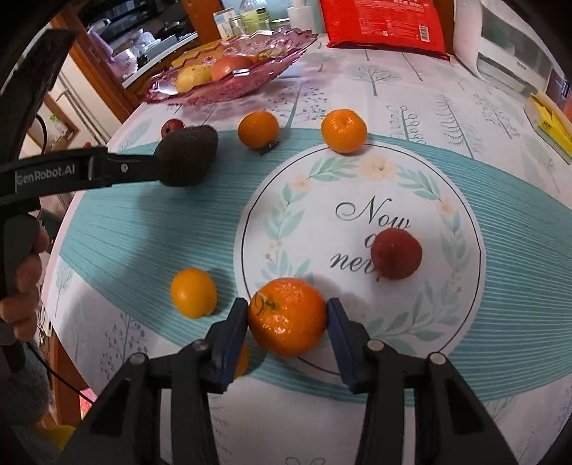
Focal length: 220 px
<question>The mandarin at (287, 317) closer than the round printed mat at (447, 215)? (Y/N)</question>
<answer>Y</answer>
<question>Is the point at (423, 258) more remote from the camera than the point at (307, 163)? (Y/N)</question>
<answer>N</answer>
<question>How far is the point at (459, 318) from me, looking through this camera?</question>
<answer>about 11 centimetres</answer>
